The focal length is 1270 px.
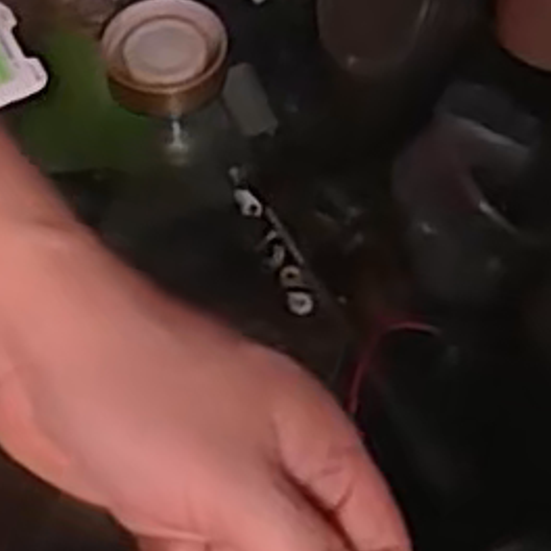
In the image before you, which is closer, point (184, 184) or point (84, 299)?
point (84, 299)

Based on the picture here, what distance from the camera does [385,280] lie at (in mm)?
657

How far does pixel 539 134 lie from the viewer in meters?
0.56

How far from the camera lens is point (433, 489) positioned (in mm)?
513

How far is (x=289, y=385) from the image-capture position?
1.194ft

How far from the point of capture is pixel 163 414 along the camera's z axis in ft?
1.12

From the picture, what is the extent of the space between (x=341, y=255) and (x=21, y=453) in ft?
1.03

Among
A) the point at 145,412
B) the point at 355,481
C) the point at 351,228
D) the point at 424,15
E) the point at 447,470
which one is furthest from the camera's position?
the point at 351,228

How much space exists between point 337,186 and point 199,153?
0.251 ft

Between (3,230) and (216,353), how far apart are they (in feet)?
0.22

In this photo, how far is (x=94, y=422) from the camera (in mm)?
343

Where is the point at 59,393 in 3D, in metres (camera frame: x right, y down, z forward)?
(-0.059, 0.032, 0.345)

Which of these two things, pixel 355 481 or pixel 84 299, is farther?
pixel 355 481

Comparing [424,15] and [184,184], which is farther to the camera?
[184,184]

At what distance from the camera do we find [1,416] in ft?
1.22

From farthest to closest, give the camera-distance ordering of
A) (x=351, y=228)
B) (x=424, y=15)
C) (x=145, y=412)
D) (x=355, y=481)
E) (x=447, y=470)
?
(x=351, y=228)
(x=424, y=15)
(x=447, y=470)
(x=355, y=481)
(x=145, y=412)

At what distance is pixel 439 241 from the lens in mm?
557

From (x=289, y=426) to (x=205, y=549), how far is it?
0.196ft

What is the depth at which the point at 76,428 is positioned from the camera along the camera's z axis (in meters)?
0.35

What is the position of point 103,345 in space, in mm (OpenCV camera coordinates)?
(-46, 19, 340)

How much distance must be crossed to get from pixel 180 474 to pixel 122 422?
2.1cm

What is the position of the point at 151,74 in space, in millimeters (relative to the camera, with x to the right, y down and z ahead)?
(-63, -102, 633)
